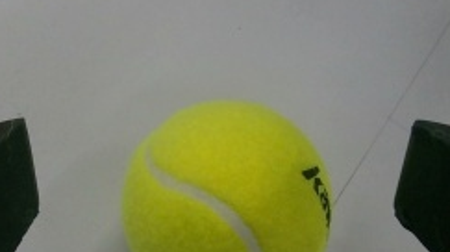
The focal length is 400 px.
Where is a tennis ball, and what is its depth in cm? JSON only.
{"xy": [226, 208], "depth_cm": 9.8}
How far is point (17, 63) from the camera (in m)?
0.175
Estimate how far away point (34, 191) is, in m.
0.092
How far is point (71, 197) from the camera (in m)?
0.157
